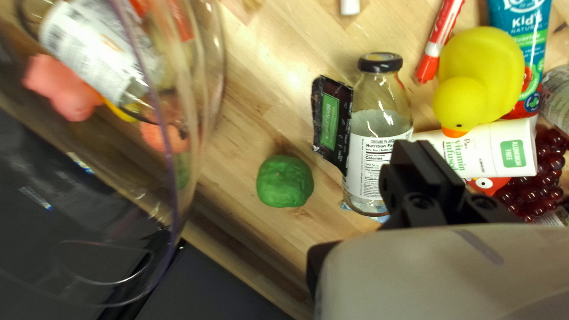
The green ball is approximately 71mm in width.
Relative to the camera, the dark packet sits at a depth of 337mm.
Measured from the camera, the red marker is 301mm away.
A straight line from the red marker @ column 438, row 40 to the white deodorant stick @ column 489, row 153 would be 120mm long.
